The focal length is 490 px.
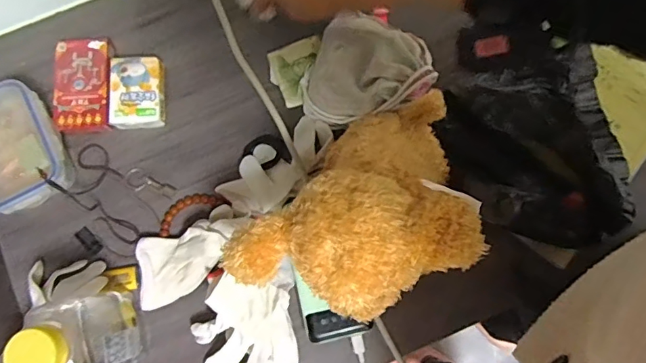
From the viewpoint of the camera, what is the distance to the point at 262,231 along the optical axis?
1.192ft

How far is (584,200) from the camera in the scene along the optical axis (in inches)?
19.12

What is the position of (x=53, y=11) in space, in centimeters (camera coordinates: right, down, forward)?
(-32.1, -20.3, 58.2)

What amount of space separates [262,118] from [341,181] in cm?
20.7

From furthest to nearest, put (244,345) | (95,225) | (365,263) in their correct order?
(95,225) > (244,345) > (365,263)

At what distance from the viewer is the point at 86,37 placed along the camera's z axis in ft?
1.89

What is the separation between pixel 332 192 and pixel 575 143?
290 mm

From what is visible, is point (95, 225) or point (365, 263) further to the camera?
point (95, 225)

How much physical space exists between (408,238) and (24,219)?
434mm

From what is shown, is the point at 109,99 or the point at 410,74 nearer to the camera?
the point at 410,74

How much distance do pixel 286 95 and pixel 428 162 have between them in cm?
18.6

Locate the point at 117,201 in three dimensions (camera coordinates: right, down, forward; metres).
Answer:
(-0.226, 0.022, 0.538)

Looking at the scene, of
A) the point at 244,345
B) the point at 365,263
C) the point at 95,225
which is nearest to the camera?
the point at 365,263

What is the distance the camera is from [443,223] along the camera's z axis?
330 millimetres

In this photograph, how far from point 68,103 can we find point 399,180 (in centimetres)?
38.2

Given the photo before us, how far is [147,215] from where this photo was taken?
53.9 cm

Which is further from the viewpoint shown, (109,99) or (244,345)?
(109,99)

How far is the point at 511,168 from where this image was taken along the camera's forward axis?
504 millimetres

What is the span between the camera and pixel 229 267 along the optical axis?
1.180 ft

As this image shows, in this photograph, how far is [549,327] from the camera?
1.168ft

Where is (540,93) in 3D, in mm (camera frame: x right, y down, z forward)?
(219, -88, 492)

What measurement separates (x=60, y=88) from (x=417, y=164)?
0.40 metres

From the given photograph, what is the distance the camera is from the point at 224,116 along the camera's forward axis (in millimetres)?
546
